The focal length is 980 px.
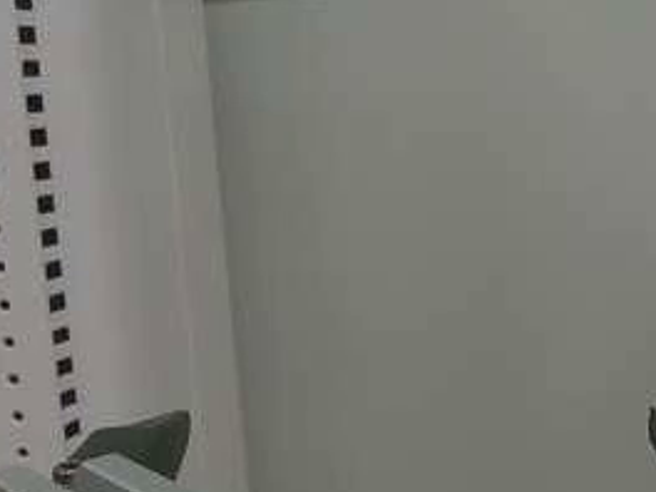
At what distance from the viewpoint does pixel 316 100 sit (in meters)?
0.93

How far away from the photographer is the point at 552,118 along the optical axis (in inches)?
36.13

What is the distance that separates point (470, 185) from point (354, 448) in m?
0.29

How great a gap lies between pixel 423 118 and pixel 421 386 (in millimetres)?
264

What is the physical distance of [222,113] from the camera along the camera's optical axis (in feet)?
3.08

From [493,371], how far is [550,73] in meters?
0.29

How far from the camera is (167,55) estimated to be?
0.56 m

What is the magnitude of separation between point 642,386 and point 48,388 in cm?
68.4

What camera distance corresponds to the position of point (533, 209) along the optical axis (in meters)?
0.93

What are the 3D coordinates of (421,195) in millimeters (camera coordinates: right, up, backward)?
(90, 50, -941)

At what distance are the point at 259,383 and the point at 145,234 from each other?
0.53 metres

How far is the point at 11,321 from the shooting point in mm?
420

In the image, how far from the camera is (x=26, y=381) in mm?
424

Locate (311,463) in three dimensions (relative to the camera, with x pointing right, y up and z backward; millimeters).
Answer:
(-15, -217, -995)

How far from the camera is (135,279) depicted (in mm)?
456

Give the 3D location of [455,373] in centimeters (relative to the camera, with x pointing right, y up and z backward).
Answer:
(12.6, -12.5, -96.8)

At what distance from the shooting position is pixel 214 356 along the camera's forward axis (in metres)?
0.64

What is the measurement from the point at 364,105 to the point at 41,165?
1.780 ft
